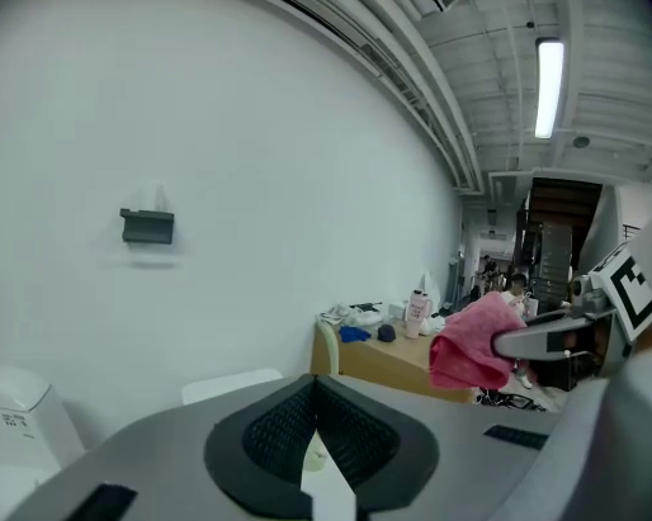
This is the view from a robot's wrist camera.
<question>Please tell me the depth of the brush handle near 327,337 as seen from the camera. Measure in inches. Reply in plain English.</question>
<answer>Its depth is about 36.4 in.</answer>
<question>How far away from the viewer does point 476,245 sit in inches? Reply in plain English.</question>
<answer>Around 157.4 in.</answer>
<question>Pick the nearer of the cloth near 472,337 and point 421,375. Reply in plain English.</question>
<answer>The cloth near 472,337 sits closer.</answer>
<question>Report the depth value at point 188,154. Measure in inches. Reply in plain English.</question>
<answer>About 21.1 in from the camera.</answer>
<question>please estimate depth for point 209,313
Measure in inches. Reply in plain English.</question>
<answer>Depth: 24.5 in.</answer>
